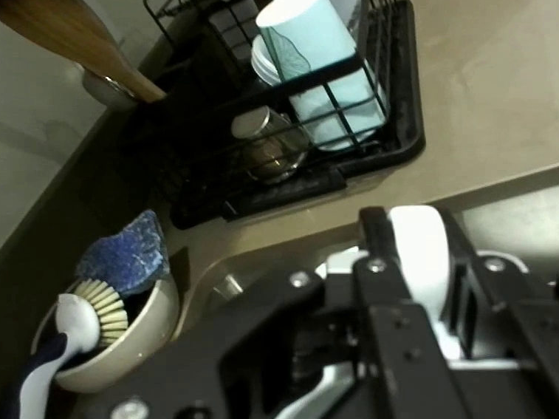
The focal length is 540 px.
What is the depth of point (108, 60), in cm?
49.8
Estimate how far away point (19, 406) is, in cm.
40.2
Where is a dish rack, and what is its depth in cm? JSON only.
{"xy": [413, 113], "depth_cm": 54.1}
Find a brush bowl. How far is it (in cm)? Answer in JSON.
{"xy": [130, 341], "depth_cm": 42.9}
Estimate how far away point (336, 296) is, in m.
0.125
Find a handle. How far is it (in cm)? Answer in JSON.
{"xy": [424, 260], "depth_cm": 14.3}
